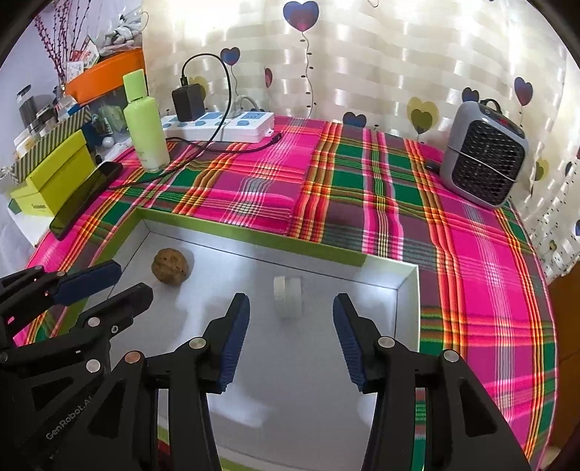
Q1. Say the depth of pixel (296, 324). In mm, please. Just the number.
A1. 146

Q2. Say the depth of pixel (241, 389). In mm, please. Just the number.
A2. 116

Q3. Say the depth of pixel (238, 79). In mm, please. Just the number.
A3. 397

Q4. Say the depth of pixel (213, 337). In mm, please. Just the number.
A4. 79

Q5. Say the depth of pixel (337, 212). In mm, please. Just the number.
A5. 215

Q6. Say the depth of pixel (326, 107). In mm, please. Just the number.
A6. 377

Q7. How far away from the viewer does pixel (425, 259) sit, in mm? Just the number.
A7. 179

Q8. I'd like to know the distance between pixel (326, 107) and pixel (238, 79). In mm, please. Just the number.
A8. 202

